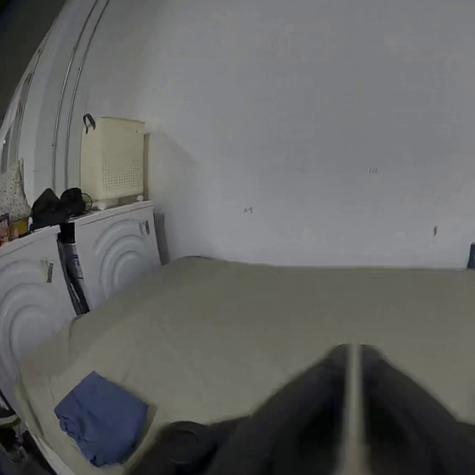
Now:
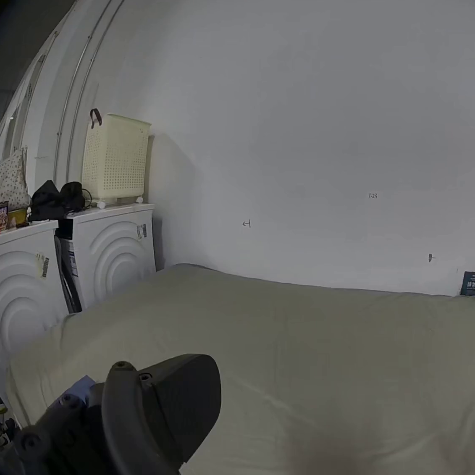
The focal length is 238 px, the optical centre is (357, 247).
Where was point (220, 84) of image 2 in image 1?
[211, 75]
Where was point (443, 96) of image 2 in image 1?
[437, 69]
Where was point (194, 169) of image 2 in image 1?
[192, 161]
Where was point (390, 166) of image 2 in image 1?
[388, 142]
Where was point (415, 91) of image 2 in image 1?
[408, 66]
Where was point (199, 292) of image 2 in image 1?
[205, 282]
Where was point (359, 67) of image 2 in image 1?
[350, 46]
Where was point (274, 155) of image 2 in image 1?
[271, 139]
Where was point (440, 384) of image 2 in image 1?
[452, 355]
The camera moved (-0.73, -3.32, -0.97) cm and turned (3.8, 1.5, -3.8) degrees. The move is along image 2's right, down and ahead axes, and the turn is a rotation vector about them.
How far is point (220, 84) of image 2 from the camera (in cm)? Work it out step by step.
In image 1: (211, 75)
Lens distortion: too large to triangulate
Depth by eye ≈ 99.0 cm
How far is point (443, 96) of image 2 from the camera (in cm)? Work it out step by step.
In image 1: (437, 69)
Lens distortion: too large to triangulate
Depth by eye ≈ 104.0 cm
